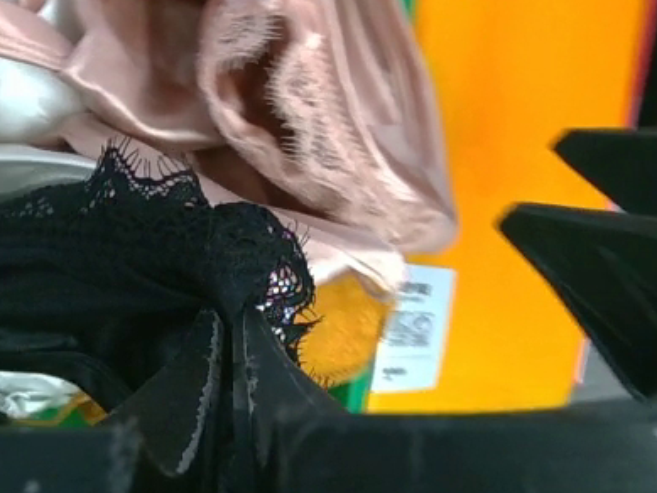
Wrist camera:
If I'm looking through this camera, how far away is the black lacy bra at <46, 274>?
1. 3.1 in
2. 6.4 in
2
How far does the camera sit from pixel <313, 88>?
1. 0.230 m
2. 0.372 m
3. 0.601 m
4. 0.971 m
1
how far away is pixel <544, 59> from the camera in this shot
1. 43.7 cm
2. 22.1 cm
1
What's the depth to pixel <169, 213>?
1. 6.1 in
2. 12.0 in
1
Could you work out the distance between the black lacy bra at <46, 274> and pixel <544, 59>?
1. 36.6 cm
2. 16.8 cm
1
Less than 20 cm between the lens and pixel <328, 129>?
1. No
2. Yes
1
